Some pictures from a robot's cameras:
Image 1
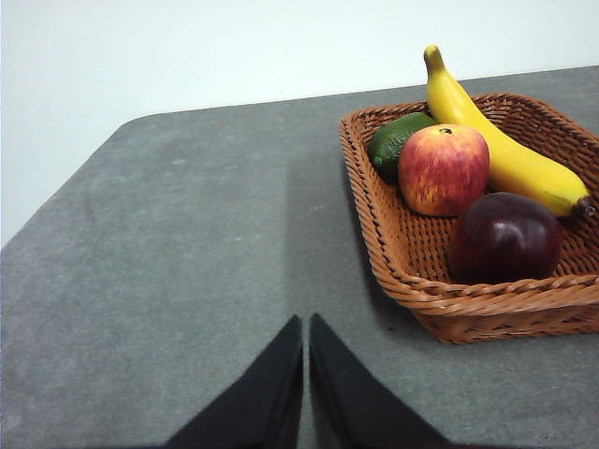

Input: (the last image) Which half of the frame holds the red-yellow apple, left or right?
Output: Right
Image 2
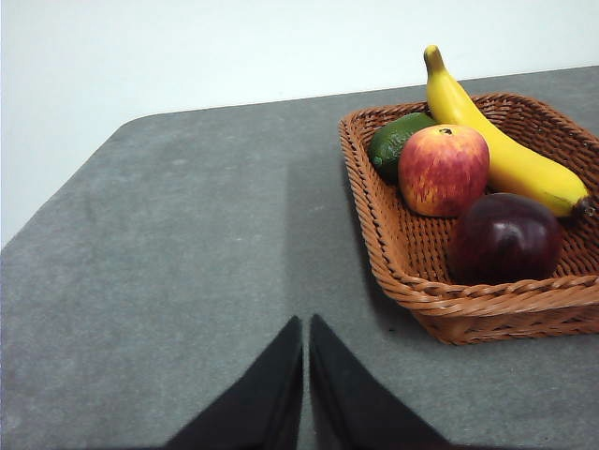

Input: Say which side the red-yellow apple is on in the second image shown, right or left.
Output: Right
